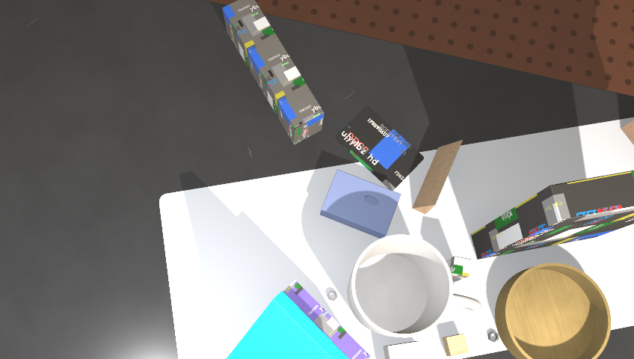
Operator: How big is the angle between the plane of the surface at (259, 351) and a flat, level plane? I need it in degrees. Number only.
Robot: 63
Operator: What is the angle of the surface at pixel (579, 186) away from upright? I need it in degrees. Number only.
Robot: 90
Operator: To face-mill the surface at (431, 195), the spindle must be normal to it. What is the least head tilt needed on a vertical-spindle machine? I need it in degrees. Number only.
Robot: 72
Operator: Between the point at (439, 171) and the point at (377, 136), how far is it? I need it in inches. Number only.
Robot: 3
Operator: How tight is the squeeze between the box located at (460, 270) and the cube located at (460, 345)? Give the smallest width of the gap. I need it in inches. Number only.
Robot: 2
